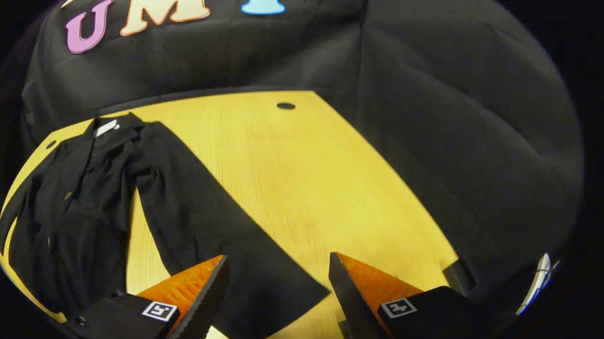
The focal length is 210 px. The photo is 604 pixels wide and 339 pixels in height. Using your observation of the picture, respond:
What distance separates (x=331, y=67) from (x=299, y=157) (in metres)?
0.763

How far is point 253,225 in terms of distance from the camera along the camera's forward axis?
0.246 m

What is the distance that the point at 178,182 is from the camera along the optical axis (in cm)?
28.2

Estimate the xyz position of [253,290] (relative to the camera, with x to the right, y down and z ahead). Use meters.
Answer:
(-0.046, 0.140, 0.177)

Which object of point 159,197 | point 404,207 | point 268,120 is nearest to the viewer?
point 159,197

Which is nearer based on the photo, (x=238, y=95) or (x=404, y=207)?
(x=404, y=207)

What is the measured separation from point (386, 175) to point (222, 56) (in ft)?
2.533

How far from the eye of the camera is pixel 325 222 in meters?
0.265

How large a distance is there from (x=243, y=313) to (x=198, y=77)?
35.23 inches

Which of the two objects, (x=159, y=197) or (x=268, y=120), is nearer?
(x=159, y=197)

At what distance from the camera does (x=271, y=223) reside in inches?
9.91

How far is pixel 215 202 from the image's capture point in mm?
266

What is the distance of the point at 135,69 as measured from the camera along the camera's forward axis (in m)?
0.549

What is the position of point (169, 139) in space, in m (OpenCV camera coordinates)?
(-0.270, -0.077, 0.369)

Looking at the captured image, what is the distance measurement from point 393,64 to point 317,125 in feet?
1.891

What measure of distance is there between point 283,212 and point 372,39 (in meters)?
0.955

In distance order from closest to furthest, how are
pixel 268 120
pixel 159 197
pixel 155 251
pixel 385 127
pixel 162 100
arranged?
pixel 155 251 < pixel 159 197 < pixel 268 120 < pixel 162 100 < pixel 385 127

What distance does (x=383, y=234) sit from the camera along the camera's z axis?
0.262m

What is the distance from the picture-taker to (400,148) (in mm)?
864

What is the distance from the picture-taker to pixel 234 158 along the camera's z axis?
1.136ft

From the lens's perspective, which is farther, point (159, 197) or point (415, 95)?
point (415, 95)

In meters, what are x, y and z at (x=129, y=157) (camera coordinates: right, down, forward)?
(-0.329, -0.038, 0.305)

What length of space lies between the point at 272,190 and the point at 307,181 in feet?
0.188
